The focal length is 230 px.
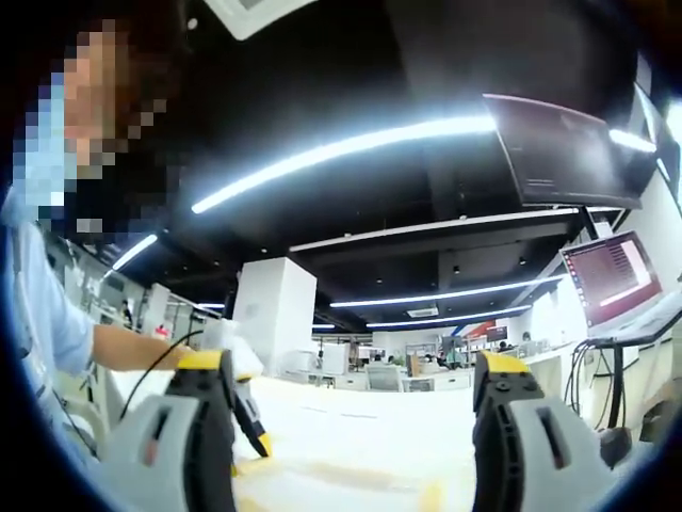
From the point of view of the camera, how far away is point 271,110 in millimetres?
1823

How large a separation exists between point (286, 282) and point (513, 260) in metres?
4.565

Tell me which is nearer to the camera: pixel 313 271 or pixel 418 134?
pixel 418 134

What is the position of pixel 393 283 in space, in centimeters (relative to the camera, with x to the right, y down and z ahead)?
(88.2, 54.7, 493.8)

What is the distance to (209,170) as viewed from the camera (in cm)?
238.0

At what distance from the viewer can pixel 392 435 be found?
1.258ft

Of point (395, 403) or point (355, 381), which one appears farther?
point (355, 381)

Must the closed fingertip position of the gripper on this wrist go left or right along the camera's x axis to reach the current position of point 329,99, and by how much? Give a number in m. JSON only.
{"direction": "left", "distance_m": 0.247}

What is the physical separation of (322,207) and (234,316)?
2.459 m

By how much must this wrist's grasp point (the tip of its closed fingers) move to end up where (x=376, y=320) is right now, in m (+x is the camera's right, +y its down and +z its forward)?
(0.537, 1.453, 5.192)

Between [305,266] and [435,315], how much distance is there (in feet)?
11.431

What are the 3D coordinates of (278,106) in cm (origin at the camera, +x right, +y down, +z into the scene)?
(-76.5, -154.3, 179.5)

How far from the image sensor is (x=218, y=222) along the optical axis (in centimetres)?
325.7

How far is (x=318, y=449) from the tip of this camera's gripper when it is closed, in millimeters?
343

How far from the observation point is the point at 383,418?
1.784ft

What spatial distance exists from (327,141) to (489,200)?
2.371m

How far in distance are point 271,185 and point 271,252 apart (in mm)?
1479

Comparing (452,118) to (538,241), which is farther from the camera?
(538,241)

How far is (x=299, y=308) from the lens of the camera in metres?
3.839

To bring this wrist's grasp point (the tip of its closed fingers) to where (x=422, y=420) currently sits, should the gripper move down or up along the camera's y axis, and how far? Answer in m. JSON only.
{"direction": "down", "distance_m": 0.401}

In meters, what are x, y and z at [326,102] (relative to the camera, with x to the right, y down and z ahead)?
(-0.270, -1.522, 1.802)

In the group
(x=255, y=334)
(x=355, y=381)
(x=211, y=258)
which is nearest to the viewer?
(x=355, y=381)

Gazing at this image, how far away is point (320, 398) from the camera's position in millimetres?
857

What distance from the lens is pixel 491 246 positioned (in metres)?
3.577

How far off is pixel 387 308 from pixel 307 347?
229.9 centimetres

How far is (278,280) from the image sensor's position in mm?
3544

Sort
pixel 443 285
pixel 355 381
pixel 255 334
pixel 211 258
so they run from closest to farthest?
pixel 355 381 < pixel 255 334 < pixel 211 258 < pixel 443 285
